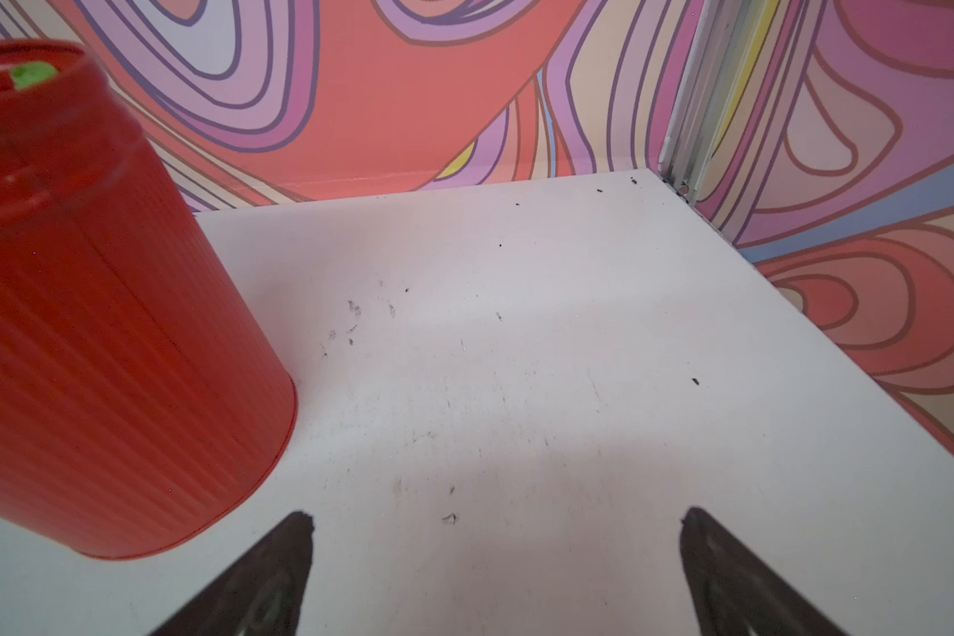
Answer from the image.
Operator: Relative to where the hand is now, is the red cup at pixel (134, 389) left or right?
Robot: left
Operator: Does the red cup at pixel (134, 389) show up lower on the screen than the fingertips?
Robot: no
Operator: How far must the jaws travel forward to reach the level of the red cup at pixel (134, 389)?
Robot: approximately 3.6 cm
